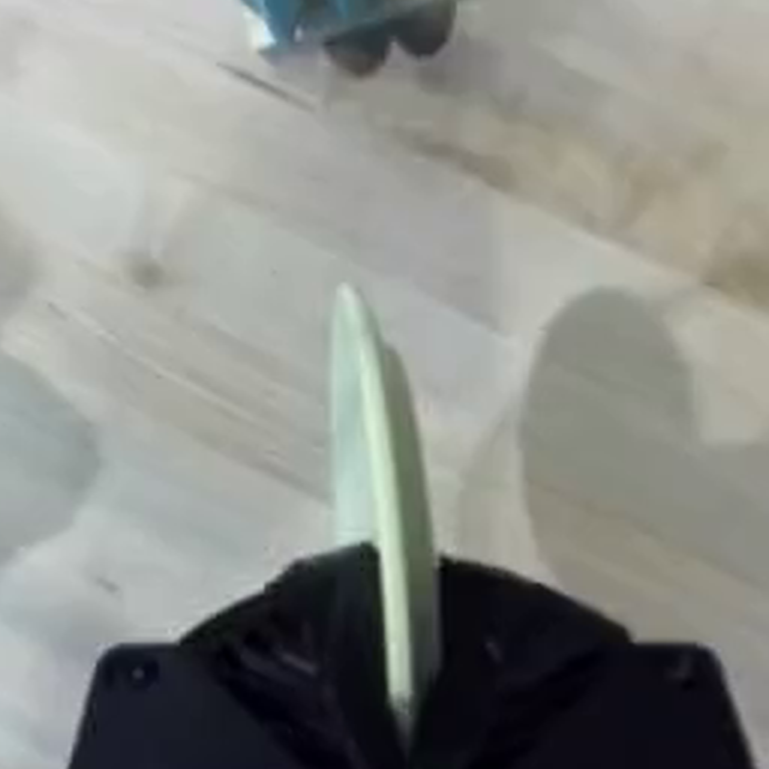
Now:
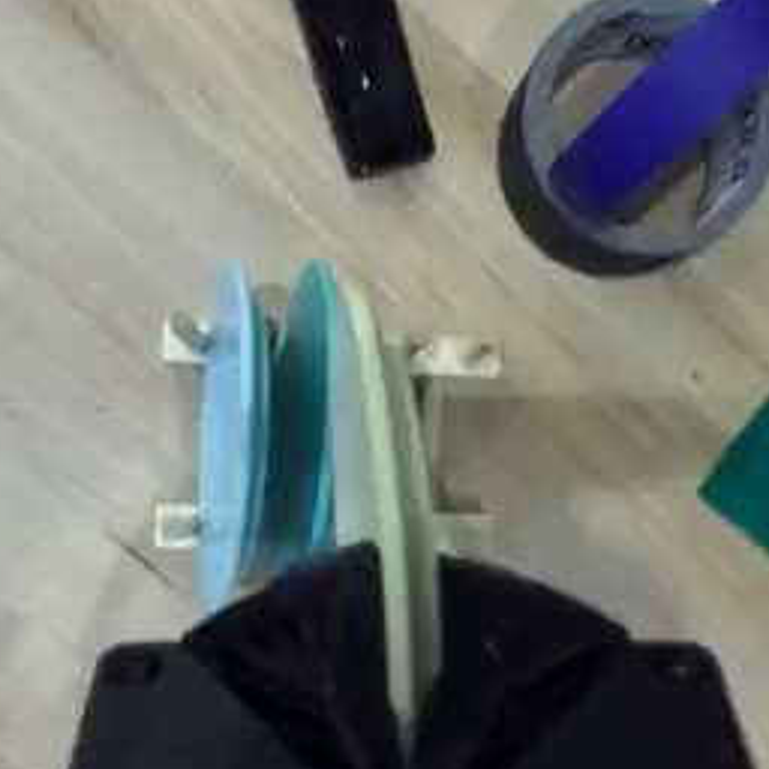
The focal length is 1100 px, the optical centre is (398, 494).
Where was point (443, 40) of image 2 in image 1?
out of view
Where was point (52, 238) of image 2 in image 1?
out of view
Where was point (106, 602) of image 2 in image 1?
[234, 136]
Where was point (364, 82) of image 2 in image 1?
out of view
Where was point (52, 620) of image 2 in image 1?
[192, 168]
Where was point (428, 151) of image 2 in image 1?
out of view
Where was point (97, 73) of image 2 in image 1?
out of view
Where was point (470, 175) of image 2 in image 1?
out of view
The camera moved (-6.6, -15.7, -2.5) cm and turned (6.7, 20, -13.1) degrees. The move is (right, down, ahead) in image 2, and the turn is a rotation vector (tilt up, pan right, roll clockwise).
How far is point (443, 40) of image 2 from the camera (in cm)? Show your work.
Same point in image 1: out of view, so can't triangulate
Depth by eye: about 42.3 cm
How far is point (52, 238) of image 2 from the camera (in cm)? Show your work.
Same point in image 1: out of view, so can't triangulate
Depth by eye: about 41.2 cm
